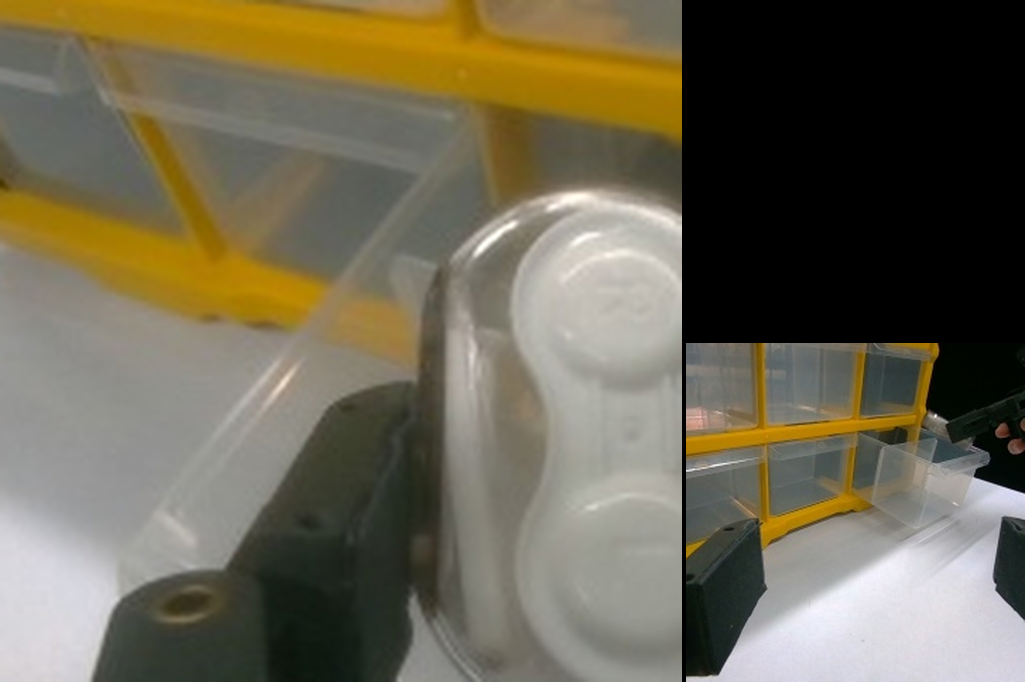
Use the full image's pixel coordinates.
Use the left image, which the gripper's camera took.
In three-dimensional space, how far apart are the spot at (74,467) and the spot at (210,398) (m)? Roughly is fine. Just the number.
0.05
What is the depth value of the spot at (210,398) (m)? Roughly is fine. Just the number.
0.30
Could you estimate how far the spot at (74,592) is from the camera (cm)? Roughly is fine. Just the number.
26
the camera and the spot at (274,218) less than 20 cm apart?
nope
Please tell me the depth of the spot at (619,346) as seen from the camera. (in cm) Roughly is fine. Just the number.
8
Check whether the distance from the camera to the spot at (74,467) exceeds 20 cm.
yep
